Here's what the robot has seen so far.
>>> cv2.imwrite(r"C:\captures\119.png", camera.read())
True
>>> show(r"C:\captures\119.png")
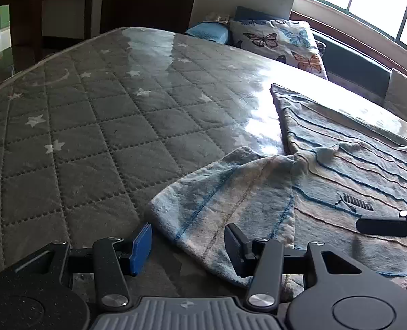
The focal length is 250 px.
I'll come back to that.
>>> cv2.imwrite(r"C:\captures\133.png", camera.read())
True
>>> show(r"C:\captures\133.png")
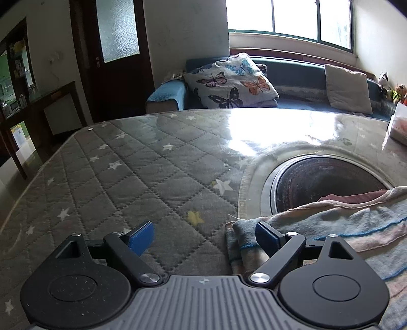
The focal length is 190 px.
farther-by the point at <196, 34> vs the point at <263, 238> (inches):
50.2
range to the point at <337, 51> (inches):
68.4
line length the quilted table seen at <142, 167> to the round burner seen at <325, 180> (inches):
11.2
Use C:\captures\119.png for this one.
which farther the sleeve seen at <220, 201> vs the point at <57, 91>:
point at <57, 91>
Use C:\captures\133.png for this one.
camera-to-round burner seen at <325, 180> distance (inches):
9.6
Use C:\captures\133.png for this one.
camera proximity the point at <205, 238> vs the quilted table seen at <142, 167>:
point at <205, 238>
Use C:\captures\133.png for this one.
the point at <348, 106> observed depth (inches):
55.2
